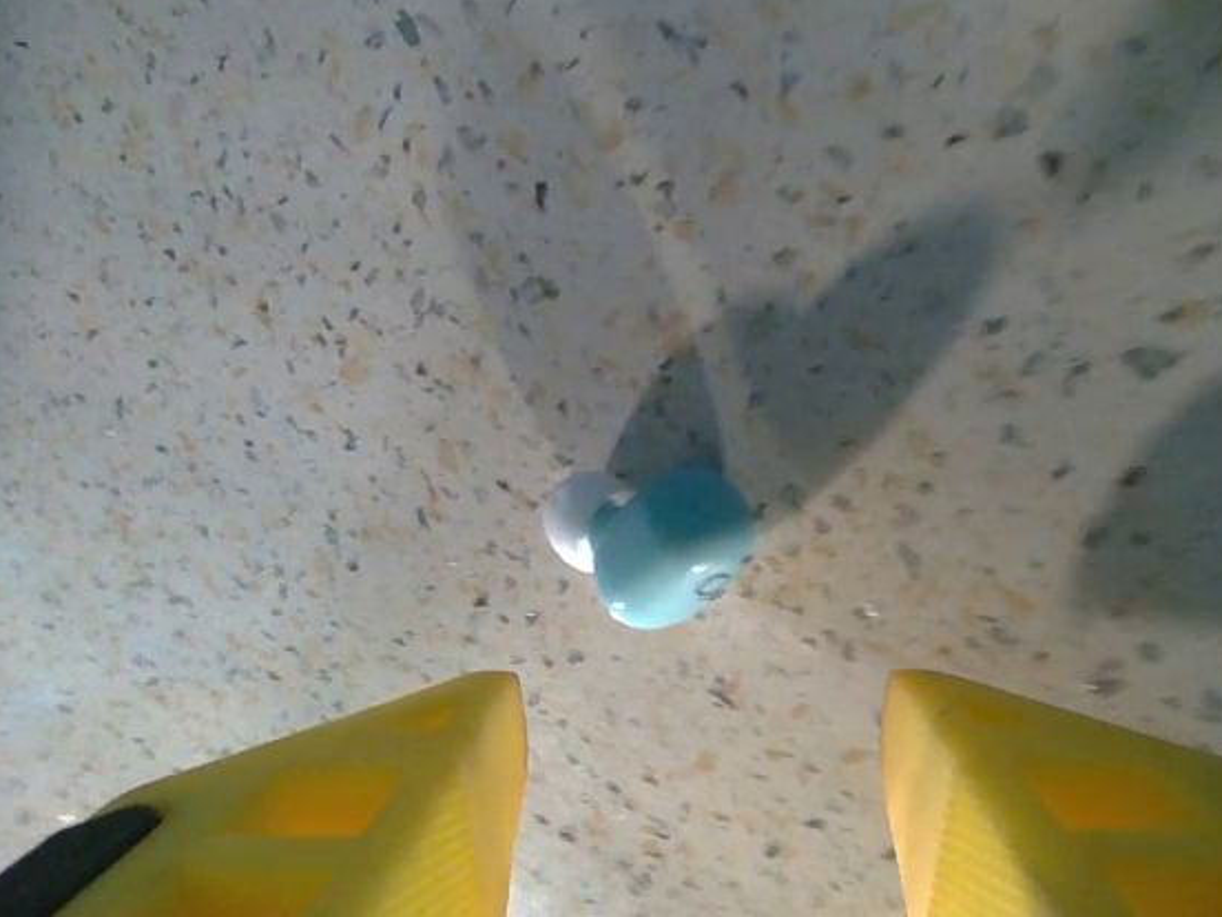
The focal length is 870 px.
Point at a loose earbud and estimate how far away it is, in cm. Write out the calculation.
Location: (656, 545)
Endpoints: (593, 578), (719, 470)
Span in the image = sqrt((719 - 593)^2 + (578 - 470)^2) = 166 px
Actual span ≈ 1.9 cm
Depth = focal length * actual span / span in the image = 870 * 1.9 / 166 = 10.0 cm
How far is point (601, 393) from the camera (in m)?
0.112
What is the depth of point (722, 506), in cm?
9.9
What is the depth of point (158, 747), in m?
0.178
